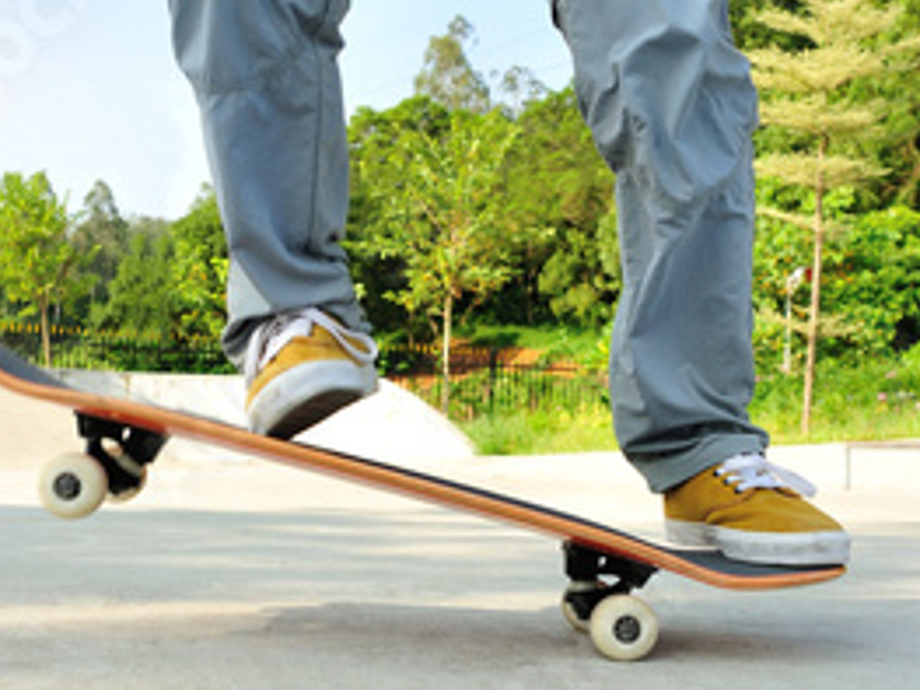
### How wide does the sneaker at (753,516) measure in m?
About 0.09 m

### So how far away from us is the sneaker at (753,516) in this picture in m?
About 1.24 m

